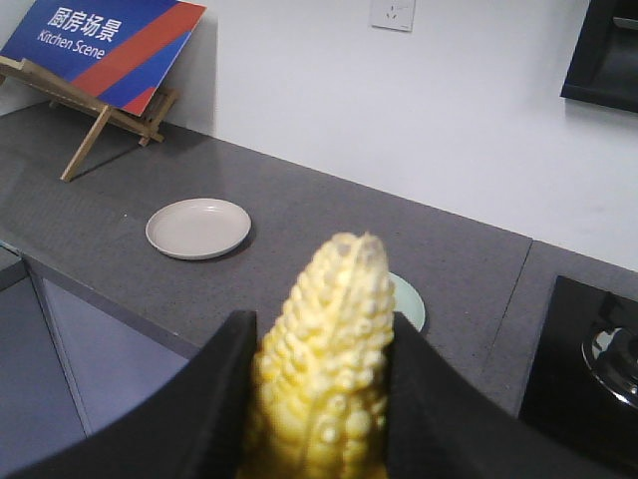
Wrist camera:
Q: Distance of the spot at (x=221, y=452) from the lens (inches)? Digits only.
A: 2.5
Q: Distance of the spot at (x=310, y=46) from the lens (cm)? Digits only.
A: 109.1
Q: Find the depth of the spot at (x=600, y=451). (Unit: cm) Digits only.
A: 63.2
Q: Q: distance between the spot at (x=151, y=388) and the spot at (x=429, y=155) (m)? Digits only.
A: 0.724
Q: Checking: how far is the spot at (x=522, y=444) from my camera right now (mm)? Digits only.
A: 66
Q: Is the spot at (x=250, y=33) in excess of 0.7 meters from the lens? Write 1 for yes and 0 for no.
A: 1
